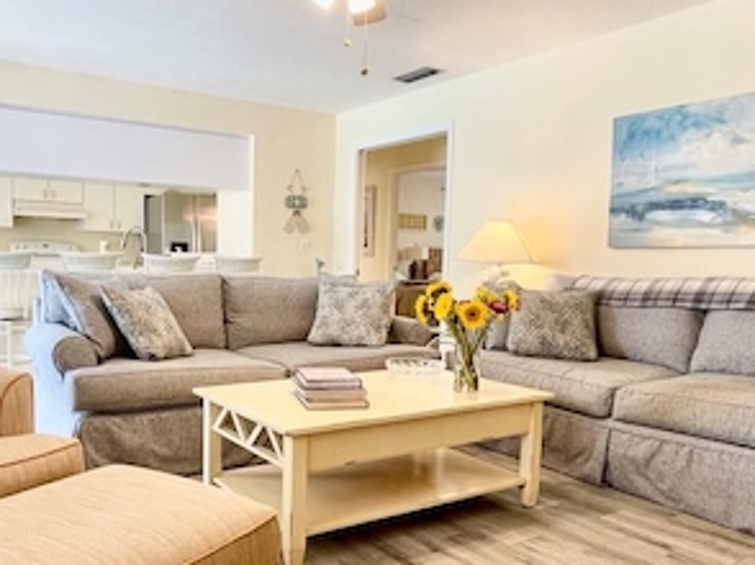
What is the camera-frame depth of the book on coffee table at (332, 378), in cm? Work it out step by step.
Opposite edges: (292, 378), (360, 378)
Real span across the view ≈ 23.7 cm
Span in the image = 360 − 292 = 68 px
Focal length ≈ 660 px
Depth = focal length × real span ÷ span in the image = 660 × 23.7 ÷ 68 = 230.0 cm
